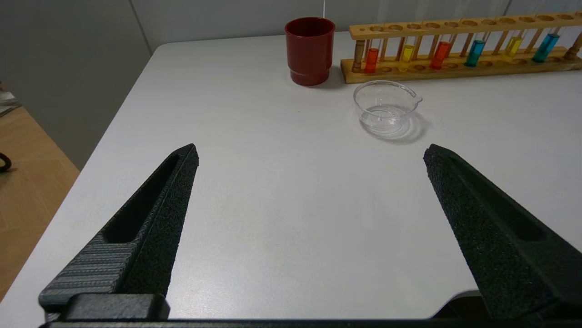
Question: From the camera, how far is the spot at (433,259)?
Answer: Roughly 28.6 centimetres.

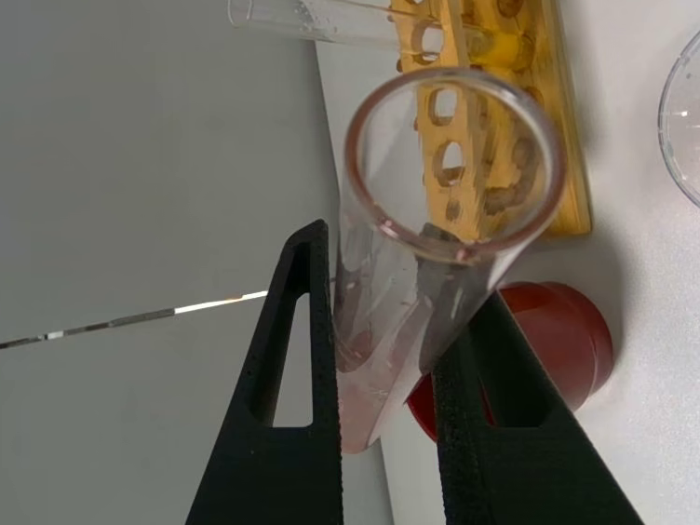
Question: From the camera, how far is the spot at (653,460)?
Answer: Roughly 33.0 centimetres.

